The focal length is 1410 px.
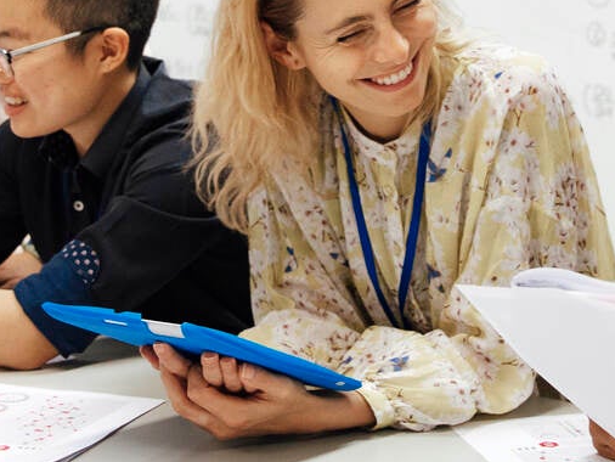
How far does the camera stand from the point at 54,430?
5.03 feet

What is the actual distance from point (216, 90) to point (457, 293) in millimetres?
371

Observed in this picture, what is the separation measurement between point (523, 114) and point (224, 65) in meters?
0.36

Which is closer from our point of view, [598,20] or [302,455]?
[302,455]

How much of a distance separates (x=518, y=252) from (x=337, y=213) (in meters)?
0.22

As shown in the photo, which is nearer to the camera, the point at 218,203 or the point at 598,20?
the point at 218,203

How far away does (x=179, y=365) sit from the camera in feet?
4.79

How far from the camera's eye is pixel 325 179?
1675mm

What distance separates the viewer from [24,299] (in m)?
1.74

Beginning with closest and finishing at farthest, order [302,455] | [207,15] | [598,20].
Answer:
1. [302,455]
2. [598,20]
3. [207,15]

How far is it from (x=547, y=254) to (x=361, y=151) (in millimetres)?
246

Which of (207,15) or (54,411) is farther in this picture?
(207,15)

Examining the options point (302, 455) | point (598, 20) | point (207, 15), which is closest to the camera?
point (302, 455)

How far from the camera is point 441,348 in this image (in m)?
1.58

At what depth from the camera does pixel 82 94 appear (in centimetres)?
181

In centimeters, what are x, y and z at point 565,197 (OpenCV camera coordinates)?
(30, -4, 165)

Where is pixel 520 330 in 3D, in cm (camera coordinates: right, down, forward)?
(17, 8, 114)

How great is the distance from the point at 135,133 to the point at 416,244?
426 mm

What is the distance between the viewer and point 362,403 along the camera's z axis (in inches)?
59.7

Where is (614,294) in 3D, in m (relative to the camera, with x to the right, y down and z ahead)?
(0.23, 0.05, 1.07)

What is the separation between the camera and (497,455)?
1462 millimetres

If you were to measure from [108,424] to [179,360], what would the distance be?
144 mm

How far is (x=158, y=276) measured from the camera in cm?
173
